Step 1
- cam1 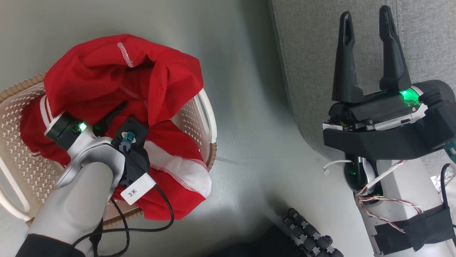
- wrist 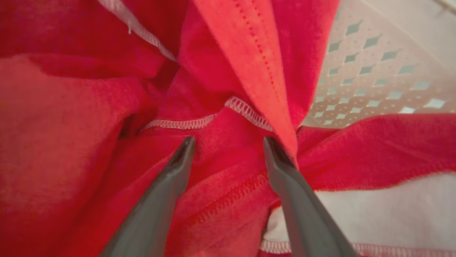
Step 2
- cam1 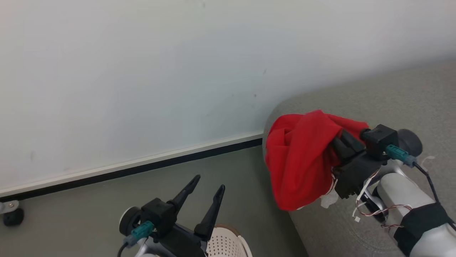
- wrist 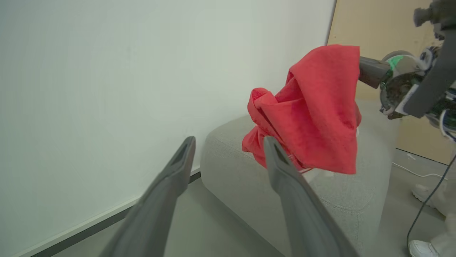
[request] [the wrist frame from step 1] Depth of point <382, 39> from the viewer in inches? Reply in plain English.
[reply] The depth of point <382, 39> is 3.2 inches.
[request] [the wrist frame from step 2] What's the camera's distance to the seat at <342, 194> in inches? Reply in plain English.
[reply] The distance from the camera to the seat at <342, 194> comes out to 15.7 inches.
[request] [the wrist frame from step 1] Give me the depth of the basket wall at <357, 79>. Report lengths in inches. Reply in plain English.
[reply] The basket wall at <357, 79> sits 4.0 inches from the camera.
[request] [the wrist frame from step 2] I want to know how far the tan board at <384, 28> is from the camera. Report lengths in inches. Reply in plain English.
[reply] The tan board at <384, 28> sits 39.3 inches from the camera.
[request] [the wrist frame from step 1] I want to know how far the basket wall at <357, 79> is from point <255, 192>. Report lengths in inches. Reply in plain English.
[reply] The vector from the basket wall at <357, 79> to point <255, 192> has a length of 3.6 inches.
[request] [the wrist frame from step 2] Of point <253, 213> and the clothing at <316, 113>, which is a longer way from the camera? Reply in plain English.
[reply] Comparing how far point <253, 213> and the clothing at <316, 113> are from the camera, the farther is point <253, 213>.
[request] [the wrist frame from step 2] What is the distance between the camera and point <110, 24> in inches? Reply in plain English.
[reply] Seen from the camera, point <110, 24> lies at a depth of 17.0 inches.
